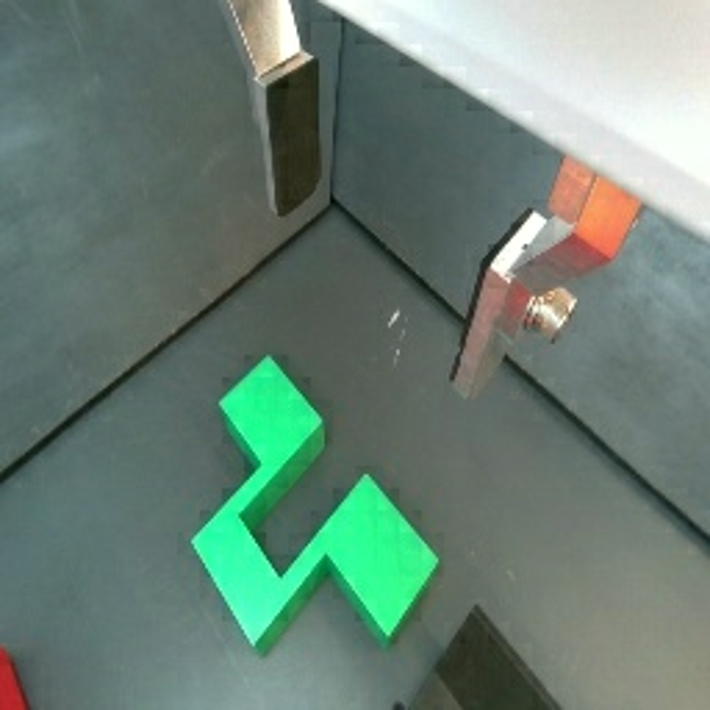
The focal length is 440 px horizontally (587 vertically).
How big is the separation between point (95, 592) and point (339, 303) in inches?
9.49

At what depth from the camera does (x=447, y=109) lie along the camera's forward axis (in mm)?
373

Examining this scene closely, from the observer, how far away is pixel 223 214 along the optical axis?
37.7 centimetres

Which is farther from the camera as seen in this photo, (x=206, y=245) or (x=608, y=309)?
(x=206, y=245)

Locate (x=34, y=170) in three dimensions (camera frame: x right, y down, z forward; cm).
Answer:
(-22.0, -9.9, 30.3)

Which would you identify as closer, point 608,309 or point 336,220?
point 608,309

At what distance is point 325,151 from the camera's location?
42.8cm

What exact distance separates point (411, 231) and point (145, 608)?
0.303 m

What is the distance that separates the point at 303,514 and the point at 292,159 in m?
0.194

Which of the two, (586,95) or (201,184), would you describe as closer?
(586,95)

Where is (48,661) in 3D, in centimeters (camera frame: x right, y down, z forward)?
(-17.9, 13.6, 25.8)

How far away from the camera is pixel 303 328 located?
372 mm

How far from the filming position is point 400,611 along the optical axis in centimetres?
24.3

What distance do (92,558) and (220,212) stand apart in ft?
0.730

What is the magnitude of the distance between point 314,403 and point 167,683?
0.166 metres

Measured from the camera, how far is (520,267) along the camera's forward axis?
10.6 cm

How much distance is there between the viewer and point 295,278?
0.398 m

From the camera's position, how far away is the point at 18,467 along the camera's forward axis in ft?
1.034

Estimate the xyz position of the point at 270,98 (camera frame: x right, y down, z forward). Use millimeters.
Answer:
(-26, -66, 146)

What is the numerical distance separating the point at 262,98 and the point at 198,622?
23.3 centimetres

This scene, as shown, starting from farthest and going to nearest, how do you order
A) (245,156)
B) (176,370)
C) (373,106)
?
(373,106) > (245,156) > (176,370)

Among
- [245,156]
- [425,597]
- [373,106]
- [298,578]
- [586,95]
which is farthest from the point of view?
[373,106]

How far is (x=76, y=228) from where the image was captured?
319 millimetres
